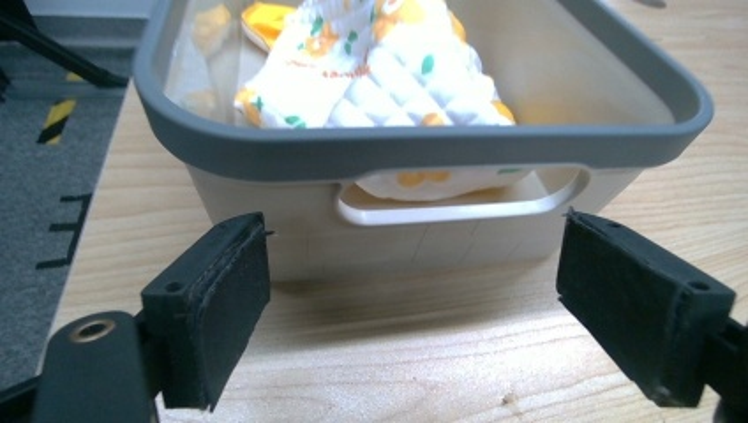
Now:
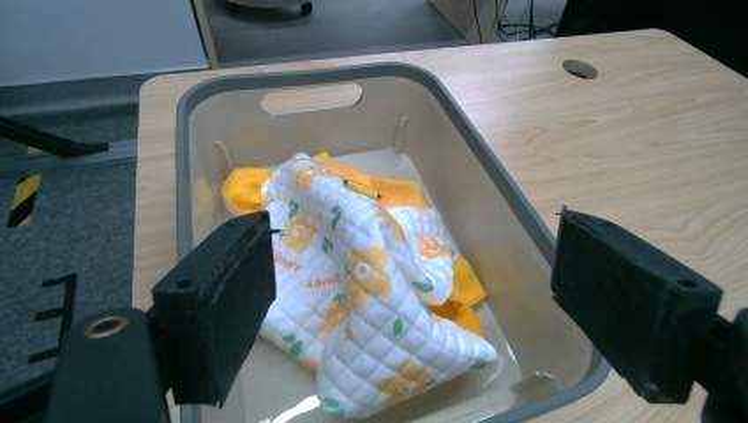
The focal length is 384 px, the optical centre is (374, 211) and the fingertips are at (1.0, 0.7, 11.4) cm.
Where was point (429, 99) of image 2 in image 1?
out of view
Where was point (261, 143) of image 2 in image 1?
out of view
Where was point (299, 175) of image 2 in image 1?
out of view
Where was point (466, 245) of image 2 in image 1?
[508, 95]
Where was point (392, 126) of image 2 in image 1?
out of view
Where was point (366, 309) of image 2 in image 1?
[390, 41]
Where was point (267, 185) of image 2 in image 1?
[291, 16]
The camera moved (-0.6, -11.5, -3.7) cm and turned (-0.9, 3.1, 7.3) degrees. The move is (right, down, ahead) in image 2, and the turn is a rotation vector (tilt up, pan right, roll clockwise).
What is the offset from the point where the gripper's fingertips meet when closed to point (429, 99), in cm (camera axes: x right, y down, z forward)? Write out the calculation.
Match in image 1: out of view, so can't triangulate
Depth by eye ≈ 31.4 cm
Right of the camera = (x − centre x) × depth ÷ focal length = (429 − 374) × 31.4 ÷ 384 = 4.5 cm
Down from the camera = (y − centre y) × depth ÷ focal length = (99 − 211) × 31.4 ÷ 384 = -9.2 cm
From the fingertips = (right, down, depth) − fingertips = (4.5, -9.2, 31.4) − (1.0, 0.7, 11.4) = (3.5, -9.9, 20.0) cm
Between the fingers? no
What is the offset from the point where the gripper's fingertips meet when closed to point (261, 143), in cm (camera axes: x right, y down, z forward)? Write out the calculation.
Match in image 1: out of view, so can't triangulate
Depth by eye ≈ 32.5 cm
Right of the camera = (x − centre x) × depth ÷ focal length = (261 − 374) × 32.5 ÷ 384 = -9.6 cm
Down from the camera = (y − centre y) × depth ÷ focal length = (143 − 211) × 32.5 ÷ 384 = -5.8 cm
From the fingertips = (right, down, depth) − fingertips = (-9.6, -5.8, 32.5) − (1.0, 0.7, 11.4) = (-10.6, -6.5, 21.1) cm
Between the fingers? no
